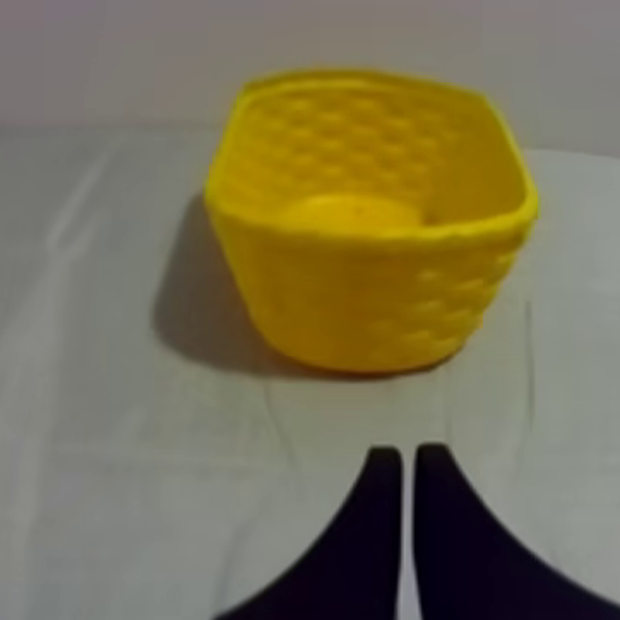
Operator: will need to grip the basket seen at (370, 192), how wide is it
Measure in cm. No need to be exact. Spell it out.
Robot: seventeen centimetres
